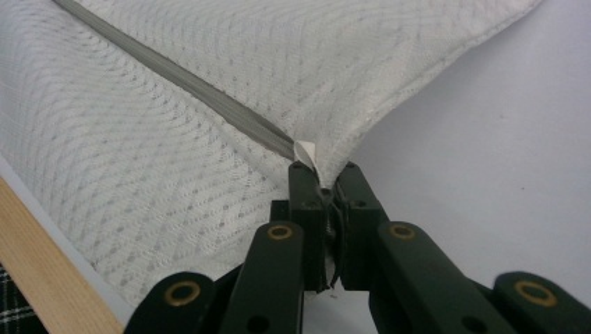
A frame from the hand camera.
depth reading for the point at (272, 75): 164 mm
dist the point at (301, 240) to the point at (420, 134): 102 mm
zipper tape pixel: (188, 84)
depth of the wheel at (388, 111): no wheel in this image
